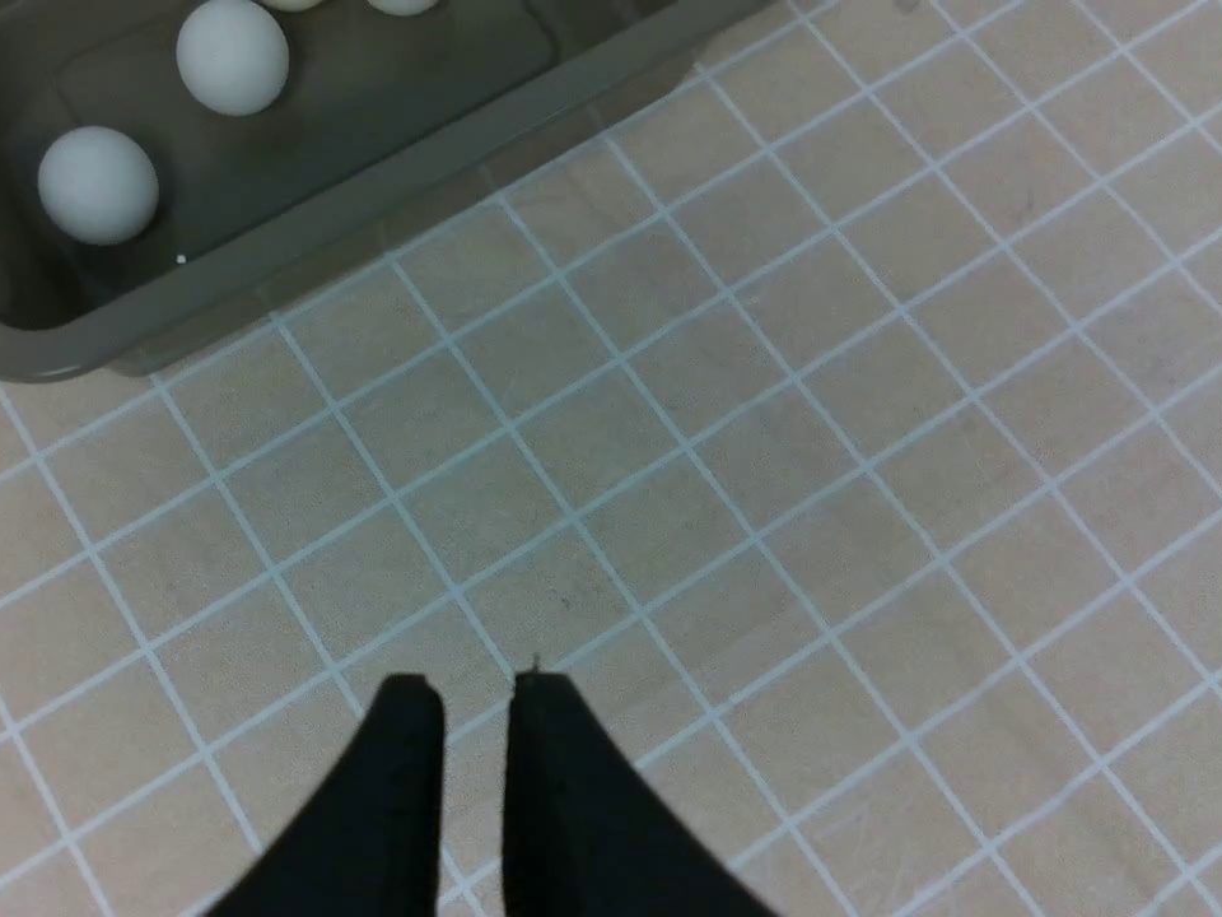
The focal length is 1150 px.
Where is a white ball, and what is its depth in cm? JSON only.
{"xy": [96, 173], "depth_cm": 39.3}
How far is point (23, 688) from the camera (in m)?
0.374
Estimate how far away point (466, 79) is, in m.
0.447
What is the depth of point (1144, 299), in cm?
42.2
